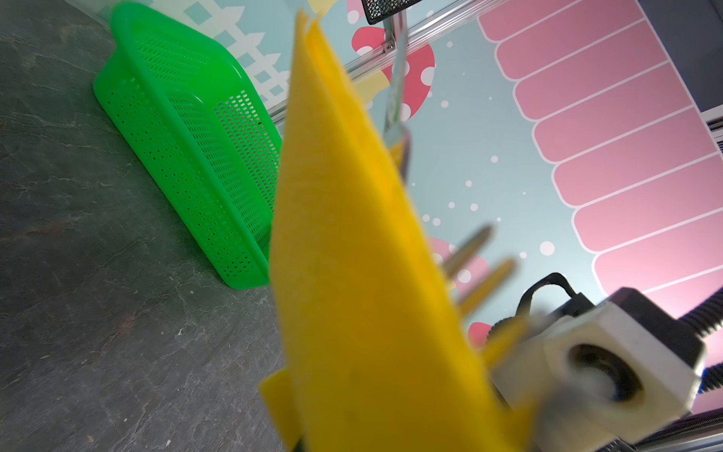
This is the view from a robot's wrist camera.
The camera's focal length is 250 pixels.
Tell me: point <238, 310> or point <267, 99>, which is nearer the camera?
point <238, 310>

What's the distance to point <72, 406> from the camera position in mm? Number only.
192

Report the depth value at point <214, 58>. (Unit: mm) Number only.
422

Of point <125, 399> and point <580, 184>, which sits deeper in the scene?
point <580, 184>

